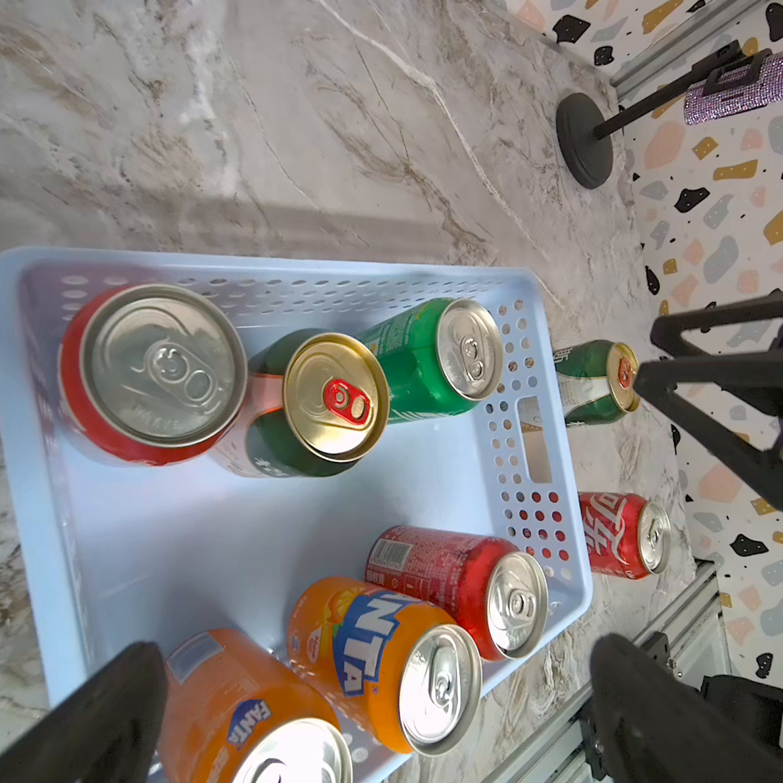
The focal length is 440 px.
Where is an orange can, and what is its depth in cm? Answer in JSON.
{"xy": [381, 649], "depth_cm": 20.9}
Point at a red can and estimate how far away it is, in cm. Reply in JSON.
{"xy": [469, 572], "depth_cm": 24.6}
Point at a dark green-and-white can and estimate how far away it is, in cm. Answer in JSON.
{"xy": [596, 367], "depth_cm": 33.9}
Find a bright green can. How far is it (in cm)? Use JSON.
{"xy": [438, 351], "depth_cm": 23.3}
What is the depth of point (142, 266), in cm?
18.2
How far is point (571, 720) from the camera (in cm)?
45.4
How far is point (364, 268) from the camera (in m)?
0.249
